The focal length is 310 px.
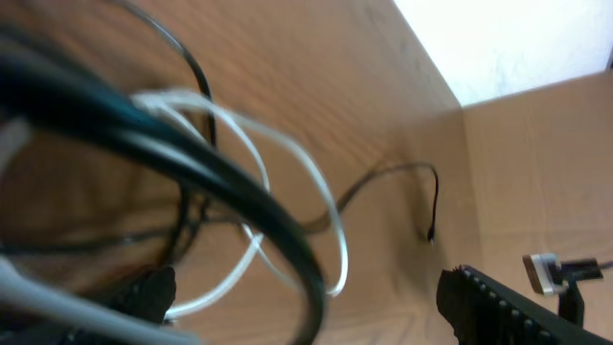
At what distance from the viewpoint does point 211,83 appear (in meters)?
0.20

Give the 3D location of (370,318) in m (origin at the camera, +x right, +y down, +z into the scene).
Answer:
(0.064, 0.152, 0.324)

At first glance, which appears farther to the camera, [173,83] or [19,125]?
[173,83]

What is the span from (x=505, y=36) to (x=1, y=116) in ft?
2.72

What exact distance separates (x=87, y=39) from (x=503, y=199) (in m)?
1.01

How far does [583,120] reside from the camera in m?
0.82

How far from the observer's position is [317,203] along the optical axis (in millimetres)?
274

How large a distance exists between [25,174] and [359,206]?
0.907ft

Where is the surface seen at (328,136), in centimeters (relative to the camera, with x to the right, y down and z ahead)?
(1.9, -3.6, 30.7)

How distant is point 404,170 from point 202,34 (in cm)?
36.2

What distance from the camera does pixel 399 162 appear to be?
1.529 ft

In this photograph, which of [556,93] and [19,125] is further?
[556,93]

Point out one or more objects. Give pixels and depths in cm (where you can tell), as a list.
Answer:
- silver plug [541,273]: 32.4 cm
- black cable [220,182]
- white cable [339,240]

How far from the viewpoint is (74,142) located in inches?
5.23

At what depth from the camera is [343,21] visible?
0.38 m

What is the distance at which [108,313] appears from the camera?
69mm

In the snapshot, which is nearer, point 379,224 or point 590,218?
point 379,224

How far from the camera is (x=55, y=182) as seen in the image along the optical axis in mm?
126
